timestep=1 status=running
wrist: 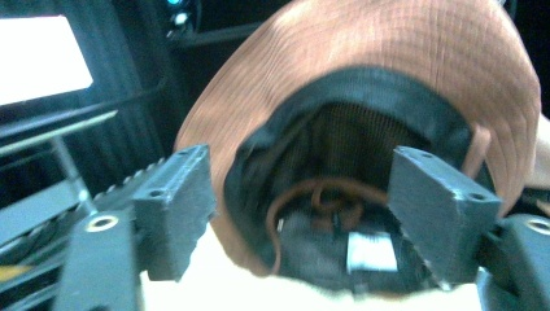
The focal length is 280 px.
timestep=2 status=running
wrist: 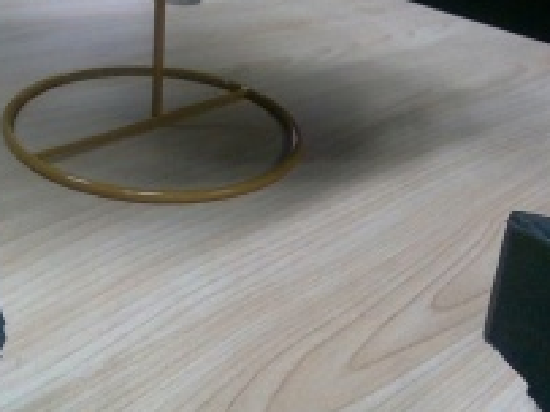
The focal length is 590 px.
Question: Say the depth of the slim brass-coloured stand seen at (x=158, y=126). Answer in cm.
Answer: roughly 31 cm

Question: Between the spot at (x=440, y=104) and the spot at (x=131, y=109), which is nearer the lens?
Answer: the spot at (x=131, y=109)

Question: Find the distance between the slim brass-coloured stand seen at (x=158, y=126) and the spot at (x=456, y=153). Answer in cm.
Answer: roughly 17 cm

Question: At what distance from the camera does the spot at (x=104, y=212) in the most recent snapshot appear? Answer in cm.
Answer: roughly 24 cm

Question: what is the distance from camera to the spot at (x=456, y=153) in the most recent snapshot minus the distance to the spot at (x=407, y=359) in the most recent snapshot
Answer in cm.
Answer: roughly 15 cm

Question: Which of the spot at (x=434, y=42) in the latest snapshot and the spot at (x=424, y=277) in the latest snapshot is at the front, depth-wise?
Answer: the spot at (x=424, y=277) in the latest snapshot

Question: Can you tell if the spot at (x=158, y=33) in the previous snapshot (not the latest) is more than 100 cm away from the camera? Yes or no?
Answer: yes

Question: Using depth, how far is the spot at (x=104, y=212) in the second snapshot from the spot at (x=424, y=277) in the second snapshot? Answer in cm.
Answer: roughly 13 cm

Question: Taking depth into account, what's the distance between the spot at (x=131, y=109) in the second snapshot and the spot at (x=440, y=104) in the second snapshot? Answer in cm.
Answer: roughly 21 cm

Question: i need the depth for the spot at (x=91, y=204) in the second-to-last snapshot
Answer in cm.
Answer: roughly 161 cm

